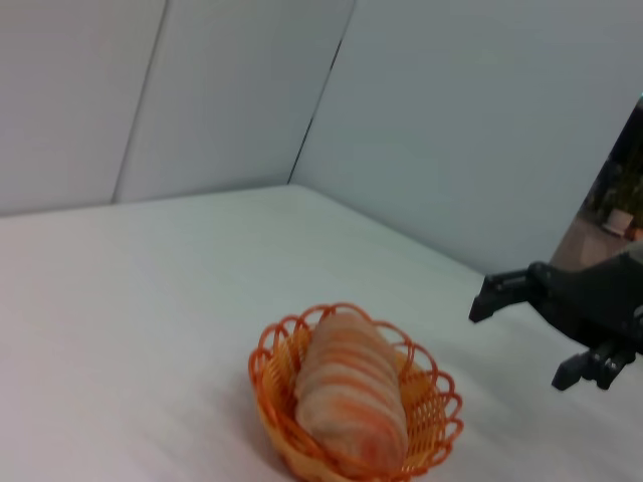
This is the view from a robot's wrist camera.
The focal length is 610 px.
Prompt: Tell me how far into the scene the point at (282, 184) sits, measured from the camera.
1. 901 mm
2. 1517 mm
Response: 1. 901 mm

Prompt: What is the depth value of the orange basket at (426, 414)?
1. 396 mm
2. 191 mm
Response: 1. 396 mm

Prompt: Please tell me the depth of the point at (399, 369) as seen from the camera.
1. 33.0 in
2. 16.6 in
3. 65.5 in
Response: 2. 16.6 in

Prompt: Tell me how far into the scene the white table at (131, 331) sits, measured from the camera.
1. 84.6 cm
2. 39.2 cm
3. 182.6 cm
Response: 2. 39.2 cm

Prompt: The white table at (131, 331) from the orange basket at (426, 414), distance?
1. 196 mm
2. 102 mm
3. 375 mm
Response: 1. 196 mm

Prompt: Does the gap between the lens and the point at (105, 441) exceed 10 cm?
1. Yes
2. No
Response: 1. Yes

